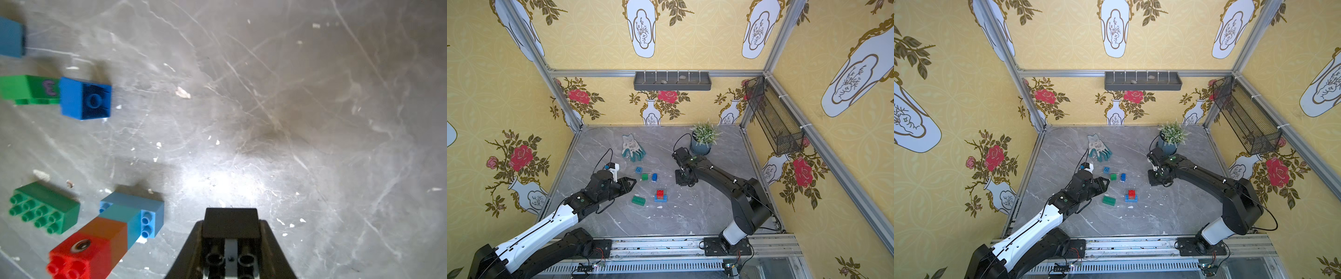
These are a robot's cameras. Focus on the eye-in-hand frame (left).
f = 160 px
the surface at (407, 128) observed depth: 5.7 in
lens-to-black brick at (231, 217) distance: 3.4 in
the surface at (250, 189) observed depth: 6.7 in
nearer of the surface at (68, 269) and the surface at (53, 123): The surface at (68, 269)
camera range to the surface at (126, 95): 6.4 in
